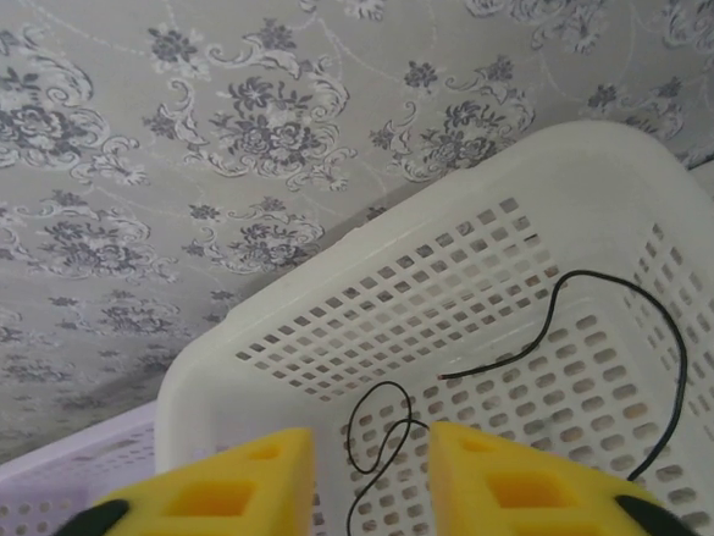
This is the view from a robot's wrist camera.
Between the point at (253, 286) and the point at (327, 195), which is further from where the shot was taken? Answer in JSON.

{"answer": "point at (253, 286)"}

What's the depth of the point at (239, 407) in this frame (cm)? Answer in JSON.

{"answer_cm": 27.2}

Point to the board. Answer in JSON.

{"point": null}

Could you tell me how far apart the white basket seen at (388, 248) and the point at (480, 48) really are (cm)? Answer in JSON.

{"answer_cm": 9.0}

